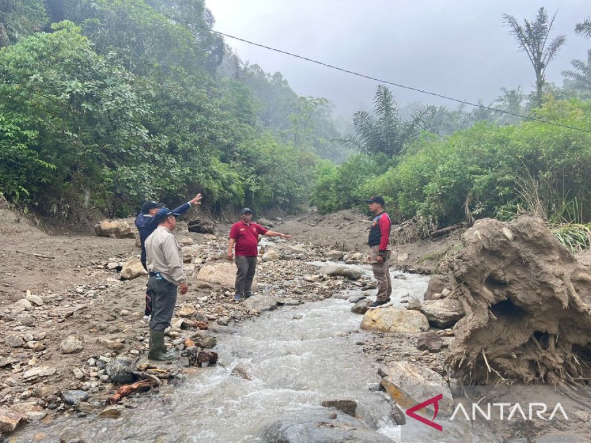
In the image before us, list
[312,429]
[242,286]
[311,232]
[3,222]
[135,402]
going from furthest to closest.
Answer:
[311,232]
[3,222]
[242,286]
[135,402]
[312,429]

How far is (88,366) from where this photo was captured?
4.67 meters

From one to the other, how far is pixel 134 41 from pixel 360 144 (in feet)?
55.9

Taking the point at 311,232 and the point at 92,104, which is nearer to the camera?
the point at 92,104

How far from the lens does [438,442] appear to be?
340 cm

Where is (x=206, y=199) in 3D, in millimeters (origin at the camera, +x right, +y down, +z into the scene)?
(-5504, -1397, 24195)

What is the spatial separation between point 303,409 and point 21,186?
11.6m

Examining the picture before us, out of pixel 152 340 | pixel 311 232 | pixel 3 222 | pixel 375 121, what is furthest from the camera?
pixel 375 121

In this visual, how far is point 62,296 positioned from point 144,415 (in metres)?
4.72

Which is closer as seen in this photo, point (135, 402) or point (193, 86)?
point (135, 402)

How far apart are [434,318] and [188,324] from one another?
4.10m

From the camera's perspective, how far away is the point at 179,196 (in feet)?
69.9

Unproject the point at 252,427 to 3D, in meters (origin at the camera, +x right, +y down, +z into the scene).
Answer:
(-0.41, 1.97, 3.73)

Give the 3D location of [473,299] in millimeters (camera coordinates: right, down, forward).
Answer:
(1869, 817, 4056)

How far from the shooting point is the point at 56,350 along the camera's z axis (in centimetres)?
494

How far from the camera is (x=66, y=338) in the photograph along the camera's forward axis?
5.13m

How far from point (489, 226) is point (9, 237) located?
10811mm

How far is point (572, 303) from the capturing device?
4046 mm

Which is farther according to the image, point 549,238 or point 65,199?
point 65,199

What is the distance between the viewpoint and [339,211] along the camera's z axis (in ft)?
91.8

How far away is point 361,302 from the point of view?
7.87 m

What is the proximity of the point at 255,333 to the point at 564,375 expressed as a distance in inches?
170

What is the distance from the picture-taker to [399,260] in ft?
45.4
